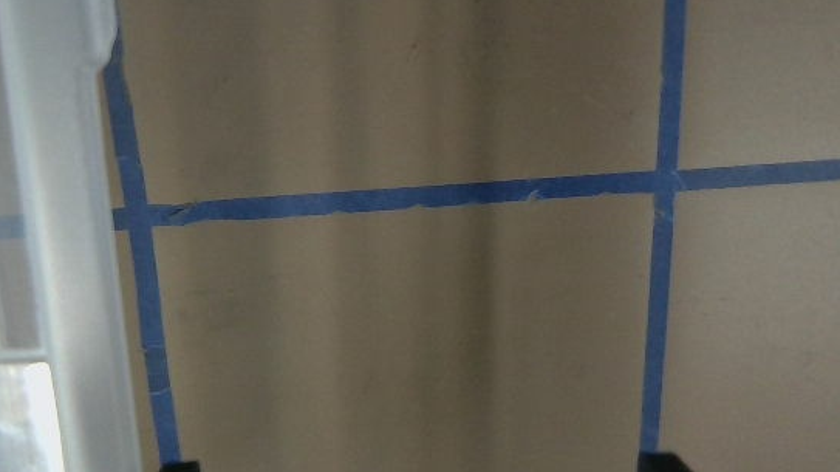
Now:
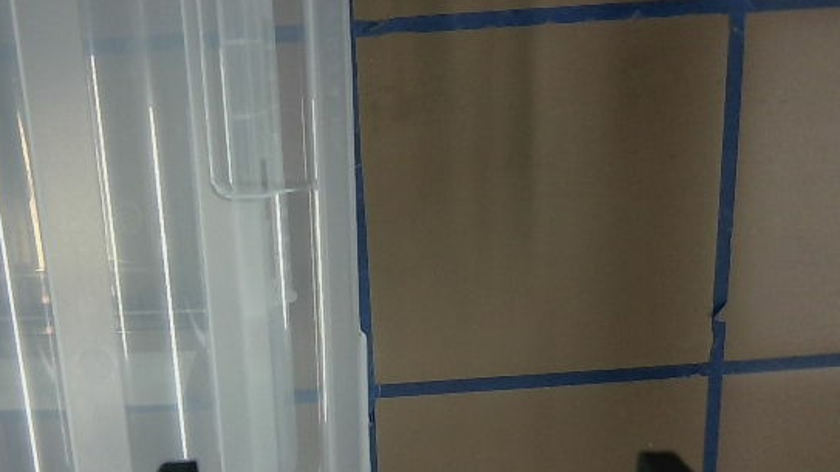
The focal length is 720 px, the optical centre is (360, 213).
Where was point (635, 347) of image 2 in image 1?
out of view
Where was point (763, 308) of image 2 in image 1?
out of view
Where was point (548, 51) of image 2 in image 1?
[418, 243]
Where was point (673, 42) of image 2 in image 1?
[582, 229]
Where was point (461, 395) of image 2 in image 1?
out of view
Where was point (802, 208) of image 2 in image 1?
[743, 424]
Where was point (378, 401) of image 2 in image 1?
out of view
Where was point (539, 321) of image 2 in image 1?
out of view
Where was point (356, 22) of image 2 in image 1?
[152, 207]
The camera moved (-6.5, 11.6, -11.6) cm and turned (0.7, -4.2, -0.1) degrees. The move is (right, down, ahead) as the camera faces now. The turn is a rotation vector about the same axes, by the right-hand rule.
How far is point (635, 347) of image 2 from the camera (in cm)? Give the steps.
Same point in image 1: out of view, so can't triangulate
Depth by eye ≈ 48.7 cm
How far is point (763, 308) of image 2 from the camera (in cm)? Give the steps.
Same point in image 1: out of view, so can't triangulate
Depth by eye ≈ 48.2 cm
